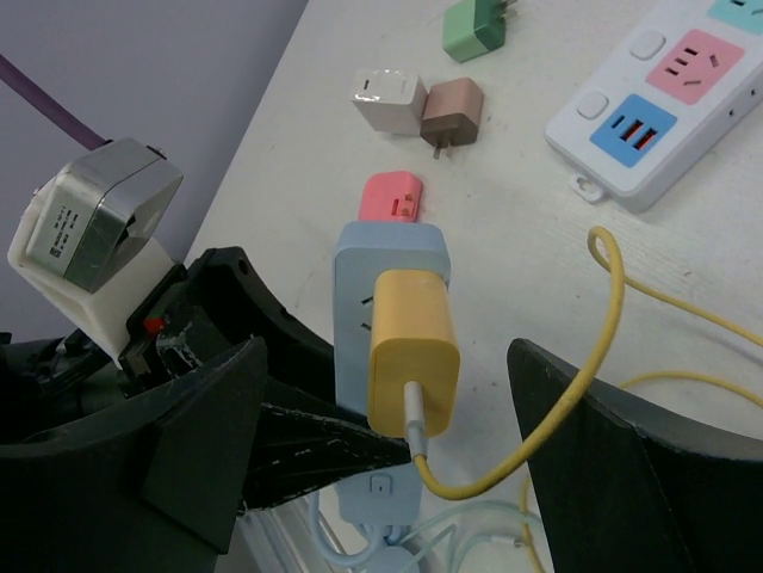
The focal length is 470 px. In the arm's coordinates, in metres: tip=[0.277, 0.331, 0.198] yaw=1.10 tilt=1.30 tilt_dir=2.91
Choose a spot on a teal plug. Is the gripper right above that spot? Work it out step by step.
Teal plug: at (475, 23)
Where the gripper would land: (386, 350)
Offset right in the picture ≈ -0.029 m, ignoring height (the point only appears right of the landing spot because of the viewpoint)
Offset up in the picture ≈ 0.284 m
Picture right, in the arm's axes = (cos(yaw), sin(yaw)) = (cos(1.10), sin(1.10)) = (0.454, 0.891)
Picture up, in the arm's axes = (-sin(yaw), cos(yaw)) = (-0.891, 0.454)
Move = offset right × picture right + offset up × picture up = -0.029 × (0.454, 0.891) + 0.284 × (-0.891, 0.454) = (-0.266, 0.103) m
Target = tip + move = (0.277, 0.331) + (-0.266, 0.103) = (0.011, 0.434) m
Distance to move = √((-0.266)² + 0.103²) = 0.285 m
Lined up (within 0.02 m)? 0.285 ≥ 0.02, so no
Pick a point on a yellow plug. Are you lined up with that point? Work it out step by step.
Yellow plug: at (414, 346)
Where the gripper would land: (386, 350)
Offset right in the picture ≈ 0.015 m
Offset up in the picture ≈ -0.001 m
Picture right, in the arm's axes = (cos(yaw), sin(yaw)) = (cos(1.10), sin(1.10)) = (0.454, 0.891)
Picture up, in the arm's axes = (-sin(yaw), cos(yaw)) = (-0.891, 0.454)
Move = offset right × picture right + offset up × picture up = 0.015 × (0.454, 0.891) + (-0.001) × (-0.891, 0.454) = (0.008, 0.013) m
Target = tip + move = (0.277, 0.331) + (0.008, 0.013) = (0.285, 0.344) m
Distance to move = √(0.008² + 0.013²) = 0.015 m
Lined up (within 0.02 m)? 0.015 < 0.02, so yes
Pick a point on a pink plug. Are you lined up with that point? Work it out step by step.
Pink plug: at (390, 199)
Where the gripper would land: (386, 350)
Offset right in the picture ≈ -0.128 m
Offset up in the picture ≈ 0.173 m
Picture right, in the arm's axes = (cos(yaw), sin(yaw)) = (cos(1.10), sin(1.10)) = (0.454, 0.891)
Picture up, in the arm's axes = (-sin(yaw), cos(yaw)) = (-0.891, 0.454)
Move = offset right × picture right + offset up × picture up = -0.128 × (0.454, 0.891) + 0.173 × (-0.891, 0.454) = (-0.212, -0.036) m
Target = tip + move = (0.277, 0.331) + (-0.212, -0.036) = (0.065, 0.295) m
Distance to move = √((-0.212)² + (-0.036)²) = 0.215 m
Lined up (within 0.02 m)? 0.215 ≥ 0.02, so no
